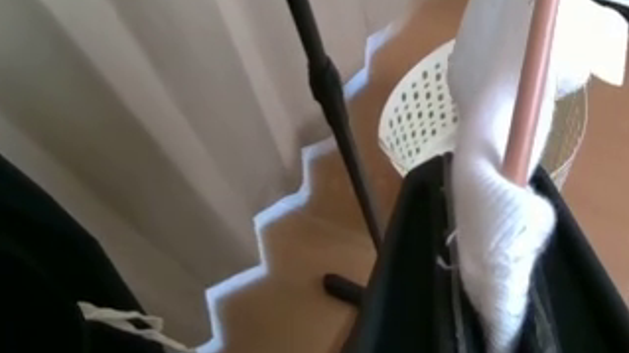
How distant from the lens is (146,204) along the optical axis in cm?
112.7

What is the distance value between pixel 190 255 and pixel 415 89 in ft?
1.797

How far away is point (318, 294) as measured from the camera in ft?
4.562

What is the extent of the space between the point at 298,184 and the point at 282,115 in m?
0.233

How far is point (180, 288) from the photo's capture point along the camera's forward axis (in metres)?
1.302

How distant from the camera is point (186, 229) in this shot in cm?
124.4

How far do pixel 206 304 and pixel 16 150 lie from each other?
61.9 centimetres

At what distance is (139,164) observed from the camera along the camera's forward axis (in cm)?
107.1

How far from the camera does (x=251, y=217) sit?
1.433 metres

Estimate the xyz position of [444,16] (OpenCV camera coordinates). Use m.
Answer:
(0.347, -0.423, 1.673)

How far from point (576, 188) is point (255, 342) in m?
0.783

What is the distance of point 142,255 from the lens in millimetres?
1168

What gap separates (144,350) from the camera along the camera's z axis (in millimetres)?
525

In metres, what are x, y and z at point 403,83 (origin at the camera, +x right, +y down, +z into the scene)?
(0.176, -0.180, 1.241)

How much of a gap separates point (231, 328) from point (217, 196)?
30.8 cm

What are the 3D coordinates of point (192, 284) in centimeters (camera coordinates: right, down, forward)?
(-23.9, 22.0, 133.7)

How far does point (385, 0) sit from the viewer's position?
1550 mm
